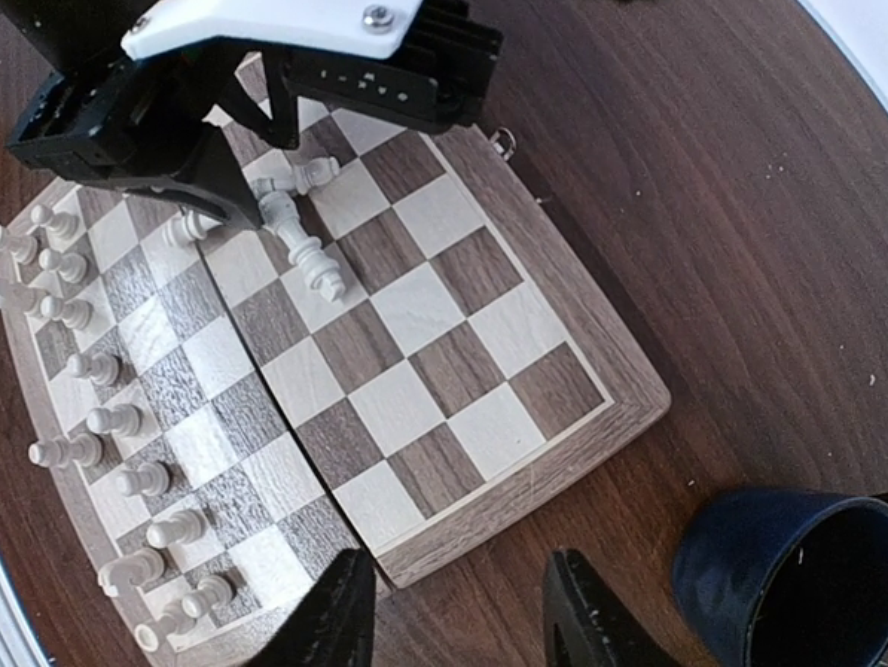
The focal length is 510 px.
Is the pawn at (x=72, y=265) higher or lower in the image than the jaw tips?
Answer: Higher.
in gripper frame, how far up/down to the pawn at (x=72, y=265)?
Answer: Up by 0.021m.
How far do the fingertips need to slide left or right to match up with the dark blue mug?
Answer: Right by 0.174m.
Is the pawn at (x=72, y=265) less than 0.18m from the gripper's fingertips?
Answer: No.
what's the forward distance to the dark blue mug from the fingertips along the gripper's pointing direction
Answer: 0.059m.
